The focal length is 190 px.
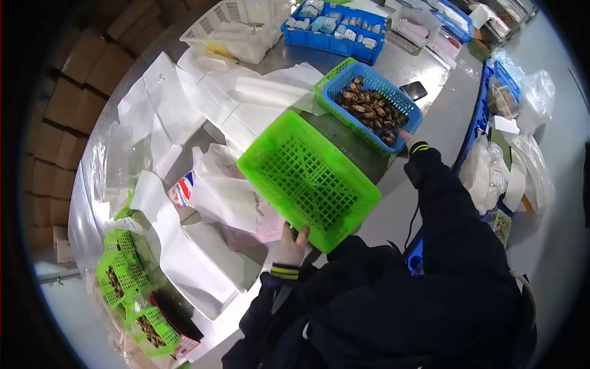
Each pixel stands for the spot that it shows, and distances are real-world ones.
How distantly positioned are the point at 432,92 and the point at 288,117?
0.69 meters

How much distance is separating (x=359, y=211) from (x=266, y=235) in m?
0.31

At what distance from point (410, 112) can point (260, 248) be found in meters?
0.70

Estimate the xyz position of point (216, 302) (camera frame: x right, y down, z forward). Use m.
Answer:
(-0.317, 0.406, 0.499)

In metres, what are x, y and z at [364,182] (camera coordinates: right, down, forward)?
(0.151, -0.005, 0.498)

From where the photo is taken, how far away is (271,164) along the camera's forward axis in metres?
0.57

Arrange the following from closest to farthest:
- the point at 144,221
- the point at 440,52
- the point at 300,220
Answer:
the point at 300,220
the point at 144,221
the point at 440,52

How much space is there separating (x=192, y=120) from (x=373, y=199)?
723mm

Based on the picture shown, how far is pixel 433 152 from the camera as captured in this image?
42.3 cm

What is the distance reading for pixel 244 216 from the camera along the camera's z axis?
57.4 centimetres

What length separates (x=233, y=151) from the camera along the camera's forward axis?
0.60 metres

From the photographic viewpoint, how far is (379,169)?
2.070ft

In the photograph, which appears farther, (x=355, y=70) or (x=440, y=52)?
(x=440, y=52)

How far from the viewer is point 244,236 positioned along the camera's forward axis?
586 mm

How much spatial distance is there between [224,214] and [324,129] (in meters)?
0.44

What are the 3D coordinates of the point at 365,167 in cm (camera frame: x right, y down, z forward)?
(19.4, -5.7, 62.8)

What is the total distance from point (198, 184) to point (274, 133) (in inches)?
12.18

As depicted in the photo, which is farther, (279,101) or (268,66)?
(268,66)

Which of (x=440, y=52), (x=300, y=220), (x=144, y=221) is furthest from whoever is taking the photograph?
(x=440, y=52)

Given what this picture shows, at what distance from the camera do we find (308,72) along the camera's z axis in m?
0.65

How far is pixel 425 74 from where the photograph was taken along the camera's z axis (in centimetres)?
66.1

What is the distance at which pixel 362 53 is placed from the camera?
0.61 meters
